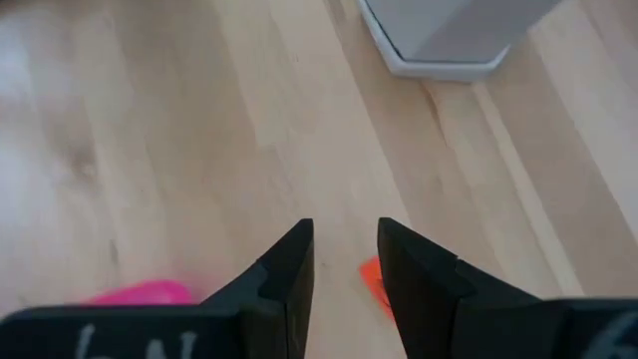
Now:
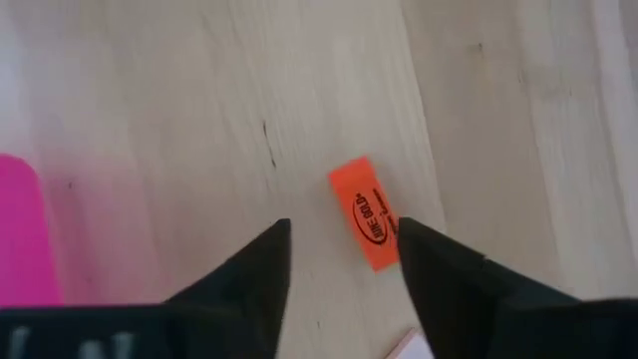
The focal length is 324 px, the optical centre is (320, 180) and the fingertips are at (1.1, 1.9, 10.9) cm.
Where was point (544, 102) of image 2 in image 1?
[484, 206]
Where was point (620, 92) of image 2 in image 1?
[529, 196]
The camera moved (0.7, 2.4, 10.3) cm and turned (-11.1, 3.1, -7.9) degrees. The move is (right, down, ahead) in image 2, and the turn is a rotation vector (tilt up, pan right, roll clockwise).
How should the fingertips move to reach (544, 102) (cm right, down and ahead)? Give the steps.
In image 1: (484, 206)
Lens distortion: small
Without the rotation = (484, 206) rotated by (11.1, -3.1, 7.9) degrees = (461, 164)
Parallax in x = 461 - 544 = -83 px
Pixels from centre = 461 - 320 = 141 px
Depth = (focal length * move right - pixels from centre * move ahead) / parallax = (324 * 0.7 - 141 * 10.3) / (-83) = (226.8 - 1452.3) / (-83) = -1225.5 / (-83) = 14.8 cm
Right of the camera ~ 10.4 cm
Down from the camera ~ -3.6 cm
From the fingertips = (right, down, depth) - fingertips = (10.4, -3.6, 14.8) - (1.1, 1.9, 10.9) = (9.3, -5.5, 3.9) cm
Between the fingers? no
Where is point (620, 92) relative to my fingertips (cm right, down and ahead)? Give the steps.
In image 1: (529, 196)
Lens distortion: small
Without the rotation = (529, 196) rotated by (11.1, -3.1, 7.9) degrees = (505, 160)
Parallax in x = 505 - 620 = -115 px
Pixels from centre = 505 - 320 = 185 px
Depth = (focal length * move right - pixels from centre * move ahead) / parallax = (324 * 0.7 - 185 * 10.3) / (-115) = (226.8 - 1905.5) / (-115) = -1678.7 / (-115) = 14.6 cm
Right of the camera ~ 13.7 cm
Down from the camera ~ -4.0 cm
From the fingertips = (right, down, depth) - fingertips = (13.7, -4.0, 14.6) - (1.1, 1.9, 10.9) = (12.6, -5.9, 3.7) cm
Between the fingers? no
